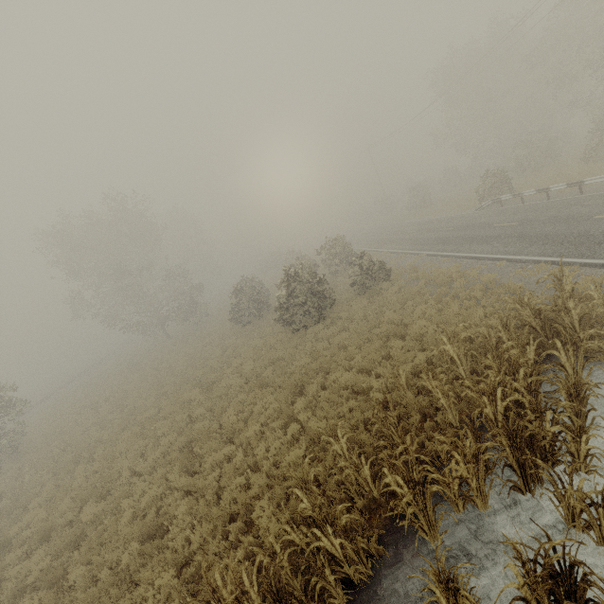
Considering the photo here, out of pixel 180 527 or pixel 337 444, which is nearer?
pixel 337 444

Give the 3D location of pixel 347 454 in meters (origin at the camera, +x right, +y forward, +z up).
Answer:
(1.07, 7.08, -3.58)

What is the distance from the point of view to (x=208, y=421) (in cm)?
1228

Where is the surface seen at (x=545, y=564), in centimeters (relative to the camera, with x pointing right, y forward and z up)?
(284, 354, -307)

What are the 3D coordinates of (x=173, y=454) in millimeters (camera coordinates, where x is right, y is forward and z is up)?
(-4774, 11252, -5688)

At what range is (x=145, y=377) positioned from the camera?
84.9 ft

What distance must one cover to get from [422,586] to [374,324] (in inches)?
390

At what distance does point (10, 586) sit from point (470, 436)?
13157 millimetres

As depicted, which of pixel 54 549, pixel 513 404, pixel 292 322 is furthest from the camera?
pixel 292 322

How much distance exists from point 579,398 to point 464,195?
3427 centimetres

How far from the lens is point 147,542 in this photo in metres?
7.82

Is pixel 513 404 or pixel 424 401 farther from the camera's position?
pixel 424 401

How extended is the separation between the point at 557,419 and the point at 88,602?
10.9 meters

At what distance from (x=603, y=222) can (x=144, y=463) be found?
21208 mm

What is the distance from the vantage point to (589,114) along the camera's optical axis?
23491 millimetres

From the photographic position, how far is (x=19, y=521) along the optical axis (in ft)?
41.9

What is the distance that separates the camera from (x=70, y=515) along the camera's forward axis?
428 inches

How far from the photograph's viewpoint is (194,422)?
46.1 feet

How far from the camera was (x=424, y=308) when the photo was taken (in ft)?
43.6

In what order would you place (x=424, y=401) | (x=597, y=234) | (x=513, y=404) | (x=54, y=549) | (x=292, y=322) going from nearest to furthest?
1. (x=513, y=404)
2. (x=424, y=401)
3. (x=54, y=549)
4. (x=597, y=234)
5. (x=292, y=322)

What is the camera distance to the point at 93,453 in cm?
1553

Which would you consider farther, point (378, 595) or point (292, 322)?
point (292, 322)
